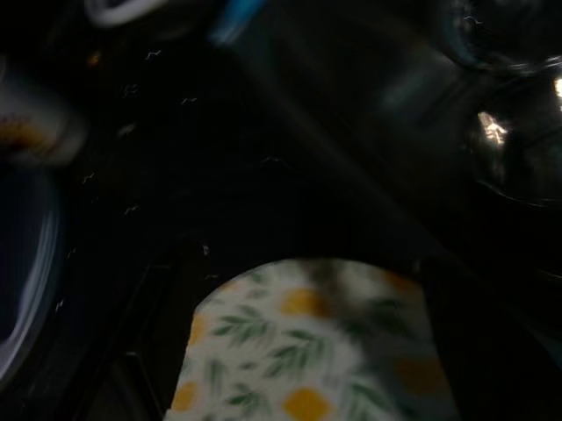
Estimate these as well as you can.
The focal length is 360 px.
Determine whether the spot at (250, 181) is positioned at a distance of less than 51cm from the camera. yep
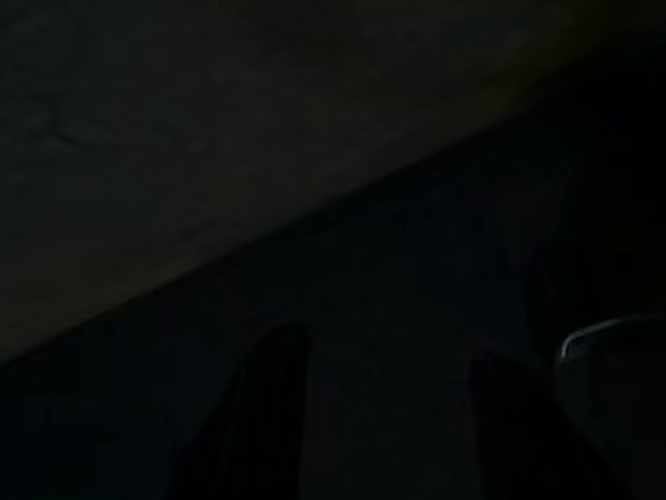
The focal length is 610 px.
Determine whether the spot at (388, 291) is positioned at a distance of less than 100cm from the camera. yep
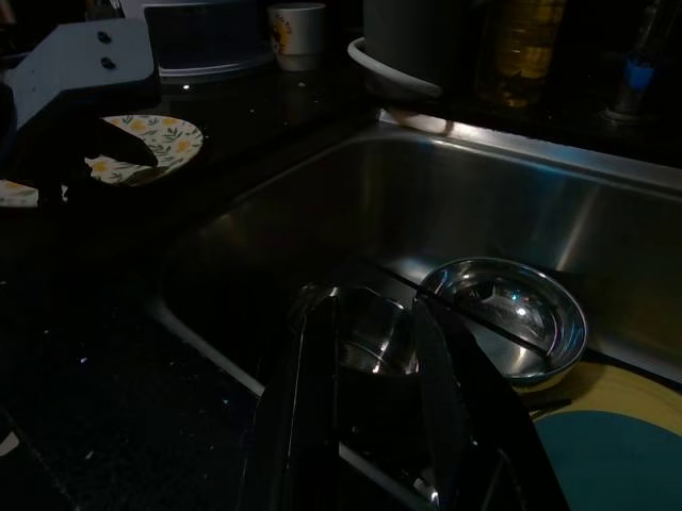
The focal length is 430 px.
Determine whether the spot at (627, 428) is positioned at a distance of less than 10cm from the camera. nope
